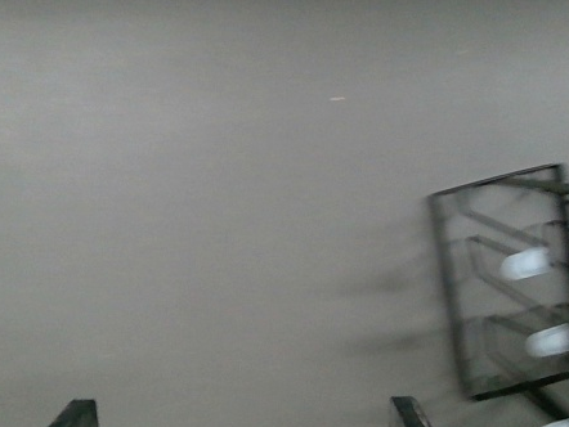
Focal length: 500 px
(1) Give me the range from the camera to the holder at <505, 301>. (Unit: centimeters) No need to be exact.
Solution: Around 52 cm
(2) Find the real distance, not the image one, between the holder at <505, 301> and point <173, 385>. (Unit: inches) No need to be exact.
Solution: Around 14 in
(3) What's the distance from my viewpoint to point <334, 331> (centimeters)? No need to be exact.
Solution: Around 52 cm
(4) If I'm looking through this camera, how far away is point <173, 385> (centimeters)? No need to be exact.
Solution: Around 52 cm
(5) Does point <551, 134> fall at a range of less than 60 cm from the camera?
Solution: Yes
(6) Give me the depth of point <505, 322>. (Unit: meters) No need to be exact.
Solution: Around 0.52 m
